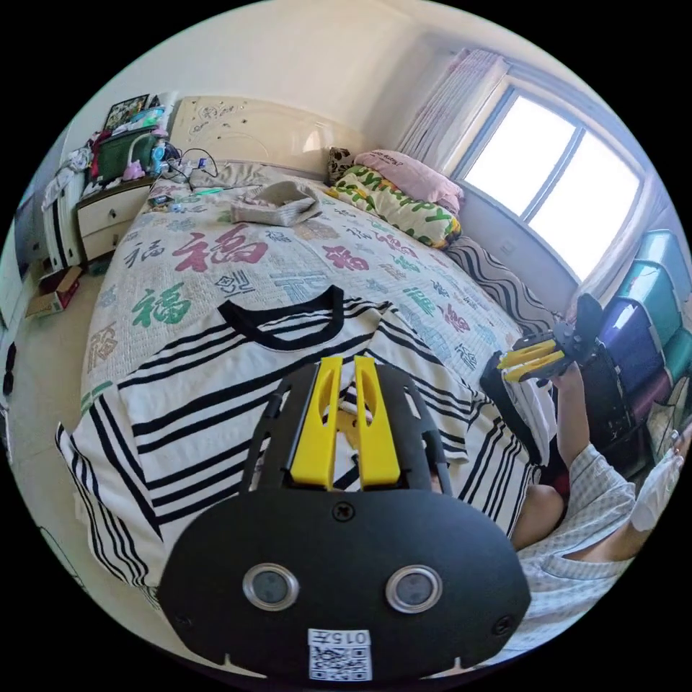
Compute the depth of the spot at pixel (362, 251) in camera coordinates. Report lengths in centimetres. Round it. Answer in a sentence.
The spot at pixel (362, 251) appears at a camera distance of 58 cm.
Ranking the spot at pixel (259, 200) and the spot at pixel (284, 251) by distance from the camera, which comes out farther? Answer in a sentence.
In this photo, of the spot at pixel (259, 200) and the spot at pixel (284, 251), the more distant one is the spot at pixel (259, 200).
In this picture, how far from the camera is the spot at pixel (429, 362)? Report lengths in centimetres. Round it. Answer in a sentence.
The camera sees the spot at pixel (429, 362) at a depth of 37 cm.
